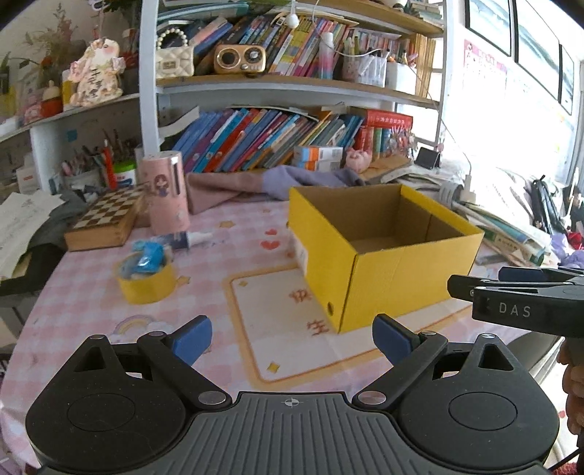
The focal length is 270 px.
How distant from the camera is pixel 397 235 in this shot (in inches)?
21.53

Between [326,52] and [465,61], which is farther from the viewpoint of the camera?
[465,61]

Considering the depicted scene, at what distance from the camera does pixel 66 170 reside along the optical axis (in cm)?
63.9

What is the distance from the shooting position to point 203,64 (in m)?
0.579

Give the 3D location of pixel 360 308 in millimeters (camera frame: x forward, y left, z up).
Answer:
(317, -80, -67)

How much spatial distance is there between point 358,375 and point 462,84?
5.040 feet

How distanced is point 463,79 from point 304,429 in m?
1.650

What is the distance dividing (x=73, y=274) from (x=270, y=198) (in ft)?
1.661

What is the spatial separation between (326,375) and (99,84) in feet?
2.552

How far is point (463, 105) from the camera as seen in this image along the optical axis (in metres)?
1.115

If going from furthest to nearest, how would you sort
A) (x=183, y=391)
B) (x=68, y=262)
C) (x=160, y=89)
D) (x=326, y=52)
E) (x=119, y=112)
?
(x=119, y=112) > (x=326, y=52) > (x=160, y=89) > (x=68, y=262) > (x=183, y=391)

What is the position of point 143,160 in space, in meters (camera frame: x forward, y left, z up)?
(0.437, 0.281, 0.172)

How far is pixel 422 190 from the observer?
695 mm

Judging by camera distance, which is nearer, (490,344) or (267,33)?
(490,344)

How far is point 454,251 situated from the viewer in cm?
32.7

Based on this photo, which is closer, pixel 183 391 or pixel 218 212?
pixel 183 391

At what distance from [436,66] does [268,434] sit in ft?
3.751

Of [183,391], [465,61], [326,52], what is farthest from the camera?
[465,61]

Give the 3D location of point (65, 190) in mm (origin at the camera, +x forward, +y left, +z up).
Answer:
(520, 604, 164)

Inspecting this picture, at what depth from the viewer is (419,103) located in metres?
0.809

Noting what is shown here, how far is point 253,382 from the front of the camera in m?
0.266

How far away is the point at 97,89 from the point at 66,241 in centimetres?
38.2

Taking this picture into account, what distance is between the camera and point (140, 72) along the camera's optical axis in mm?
479
